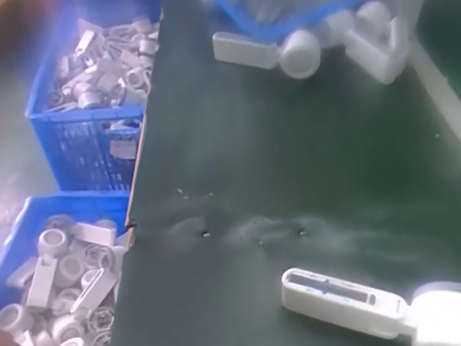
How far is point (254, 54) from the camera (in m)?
0.629
